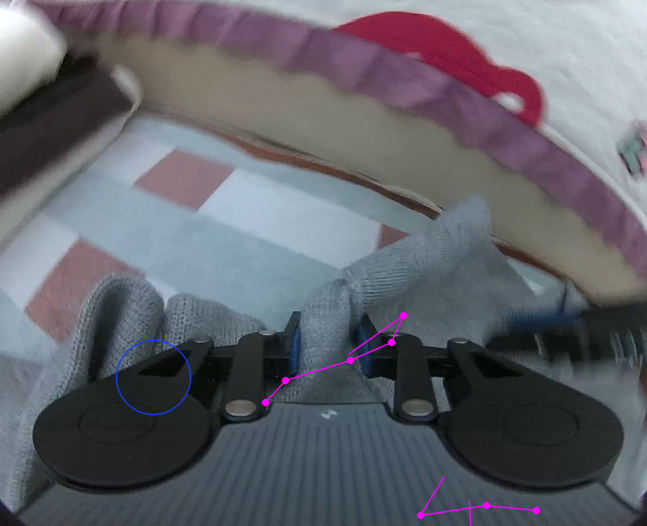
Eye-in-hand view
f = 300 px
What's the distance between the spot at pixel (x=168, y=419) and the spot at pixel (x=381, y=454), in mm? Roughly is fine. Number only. 46
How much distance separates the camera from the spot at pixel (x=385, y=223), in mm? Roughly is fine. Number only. 298
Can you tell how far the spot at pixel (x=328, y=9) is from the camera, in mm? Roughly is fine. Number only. 172
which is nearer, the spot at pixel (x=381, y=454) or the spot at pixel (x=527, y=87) spot at pixel (x=381, y=454)
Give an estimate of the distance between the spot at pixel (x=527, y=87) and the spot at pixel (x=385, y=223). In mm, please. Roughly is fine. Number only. 193
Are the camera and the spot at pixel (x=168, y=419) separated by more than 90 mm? No
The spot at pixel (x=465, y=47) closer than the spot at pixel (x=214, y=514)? No
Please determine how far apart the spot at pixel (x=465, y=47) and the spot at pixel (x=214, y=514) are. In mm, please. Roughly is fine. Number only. 282
